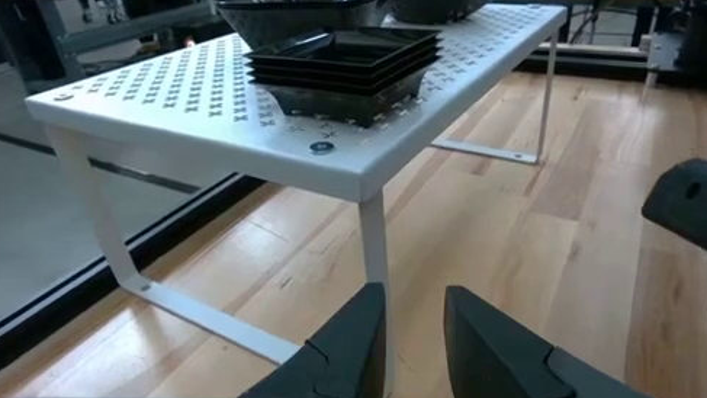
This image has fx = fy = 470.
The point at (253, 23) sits 297 mm from the camera.
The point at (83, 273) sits 362 mm from the camera.
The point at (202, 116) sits 237 mm from the camera.
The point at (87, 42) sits 3297 mm from the camera.
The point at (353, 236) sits 390 mm from the camera.
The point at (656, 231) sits 355 mm from the camera.
